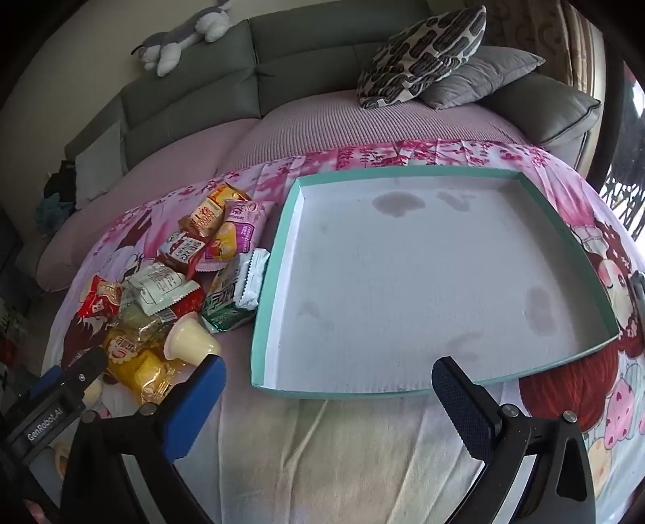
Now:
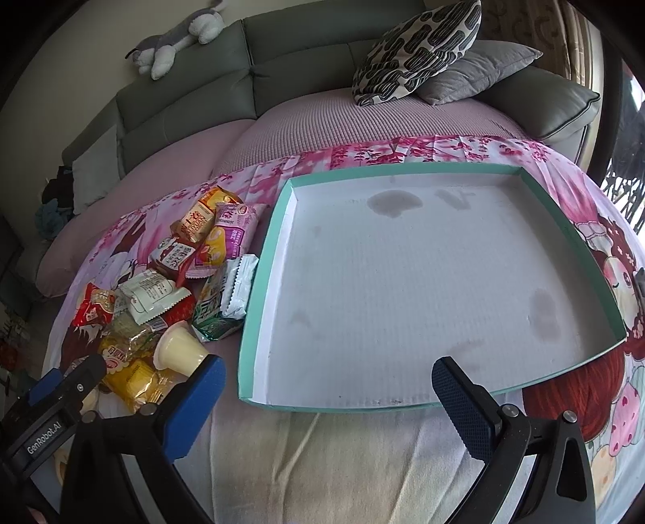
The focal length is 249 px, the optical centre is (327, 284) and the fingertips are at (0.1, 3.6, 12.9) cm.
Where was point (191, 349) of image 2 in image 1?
[201, 340]
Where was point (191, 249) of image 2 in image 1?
[201, 243]
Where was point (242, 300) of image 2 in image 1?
[254, 291]
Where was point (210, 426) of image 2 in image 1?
[218, 415]
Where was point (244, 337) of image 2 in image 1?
[256, 327]
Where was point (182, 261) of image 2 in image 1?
[192, 255]
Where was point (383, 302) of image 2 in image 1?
[388, 295]
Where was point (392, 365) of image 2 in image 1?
[396, 354]
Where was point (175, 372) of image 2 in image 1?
[184, 362]
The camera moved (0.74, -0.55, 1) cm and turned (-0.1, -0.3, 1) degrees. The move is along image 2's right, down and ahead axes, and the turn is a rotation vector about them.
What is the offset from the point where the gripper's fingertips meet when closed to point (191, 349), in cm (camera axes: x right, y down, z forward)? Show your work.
Same point in image 1: (201, 340)
Lens distortion: too large to triangulate
Estimated depth ~ 16.5 cm
Right of the camera ~ -10.4 cm
Down from the camera ~ 5.0 cm
From the fingertips = (right, down, depth) - fingertips = (-10.4, 5.0, 16.5) - (0.1, 3.6, 12.9) = (-10.5, 1.4, 3.6) cm
Between the fingers? no
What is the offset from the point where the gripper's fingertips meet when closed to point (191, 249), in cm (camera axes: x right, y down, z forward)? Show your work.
Same point in image 1: (201, 243)
Lens distortion: too large to triangulate
Estimated depth ~ 22.5 cm
Right of the camera ~ -13.9 cm
Down from the camera ~ -3.6 cm
From the fingertips = (right, down, depth) - fingertips = (-13.9, -3.6, 22.5) - (0.1, 3.6, 12.9) = (-14.0, -7.2, 9.6) cm
Between the fingers? no
